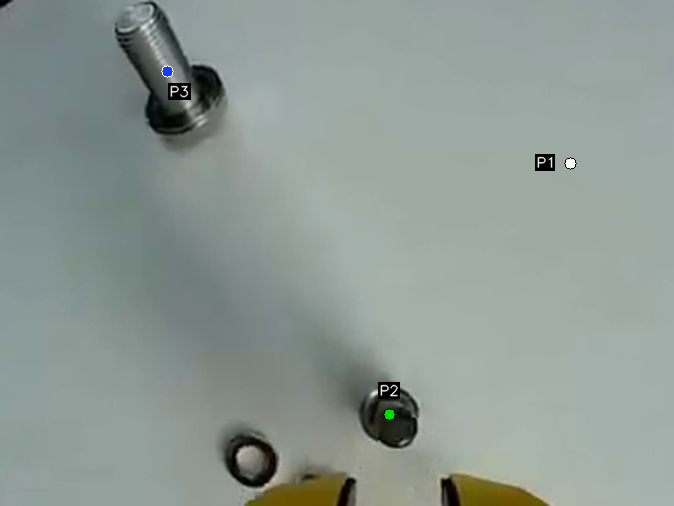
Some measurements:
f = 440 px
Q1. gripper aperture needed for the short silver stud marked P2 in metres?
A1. It measures about 0.019 metres.

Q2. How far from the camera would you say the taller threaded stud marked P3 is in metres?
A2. Approximately 0.128 metres.

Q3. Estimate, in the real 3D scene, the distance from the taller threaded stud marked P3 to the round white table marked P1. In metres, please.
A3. Roughly 0.163 metres in a straight line.

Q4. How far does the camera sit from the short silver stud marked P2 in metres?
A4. Its depth is about 0.135 metres.

